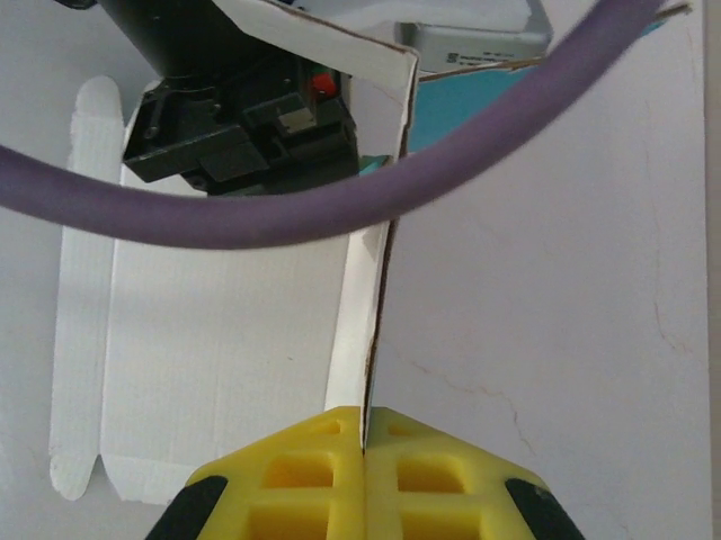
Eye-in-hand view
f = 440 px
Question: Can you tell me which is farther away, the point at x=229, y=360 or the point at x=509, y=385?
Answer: The point at x=509, y=385.

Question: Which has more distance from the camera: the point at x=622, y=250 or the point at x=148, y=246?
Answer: The point at x=622, y=250.

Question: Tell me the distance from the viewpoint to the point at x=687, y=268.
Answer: 0.409 meters.

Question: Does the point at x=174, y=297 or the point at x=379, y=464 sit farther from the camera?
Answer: The point at x=174, y=297.

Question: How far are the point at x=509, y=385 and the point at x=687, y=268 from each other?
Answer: 0.214 meters.

